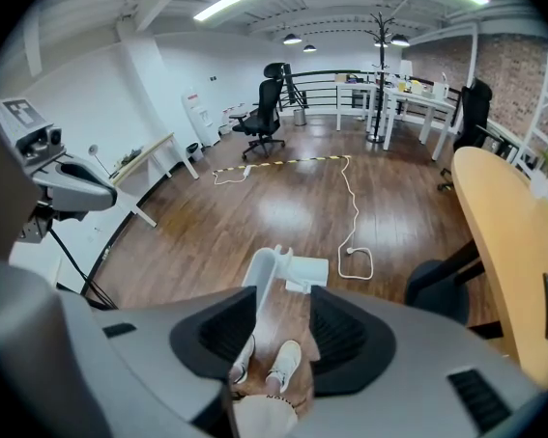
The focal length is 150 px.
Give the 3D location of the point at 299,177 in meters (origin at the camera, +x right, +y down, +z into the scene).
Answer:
(0.256, -0.423, 1.442)

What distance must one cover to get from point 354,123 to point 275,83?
5.484 feet

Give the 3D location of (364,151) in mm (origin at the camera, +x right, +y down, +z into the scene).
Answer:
(1114, -828, 1498)

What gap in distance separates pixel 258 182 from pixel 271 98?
946 mm

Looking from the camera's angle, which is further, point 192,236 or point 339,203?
point 192,236

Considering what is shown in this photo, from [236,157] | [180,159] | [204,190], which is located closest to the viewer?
[204,190]

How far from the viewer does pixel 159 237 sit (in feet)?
4.629

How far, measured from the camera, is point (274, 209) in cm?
126.2

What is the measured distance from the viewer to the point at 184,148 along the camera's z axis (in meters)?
2.308

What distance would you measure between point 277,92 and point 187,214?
169.7 cm

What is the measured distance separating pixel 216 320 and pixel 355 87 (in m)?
2.551

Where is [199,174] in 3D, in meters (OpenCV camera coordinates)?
(-1.135, -0.672, 2.035)

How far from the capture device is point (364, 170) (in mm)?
1304

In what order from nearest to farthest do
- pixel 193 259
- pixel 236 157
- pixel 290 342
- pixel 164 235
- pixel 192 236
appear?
pixel 290 342 → pixel 193 259 → pixel 192 236 → pixel 164 235 → pixel 236 157

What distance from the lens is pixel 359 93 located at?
213.1 cm

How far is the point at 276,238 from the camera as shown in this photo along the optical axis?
1.084m

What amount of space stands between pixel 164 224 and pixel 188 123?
2.011m

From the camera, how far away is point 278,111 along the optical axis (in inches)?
117.12

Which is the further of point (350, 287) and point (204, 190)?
point (204, 190)

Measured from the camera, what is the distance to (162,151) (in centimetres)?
212.7

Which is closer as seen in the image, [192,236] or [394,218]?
[394,218]

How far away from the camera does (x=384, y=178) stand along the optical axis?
3.865 feet

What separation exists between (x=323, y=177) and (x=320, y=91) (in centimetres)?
247.9
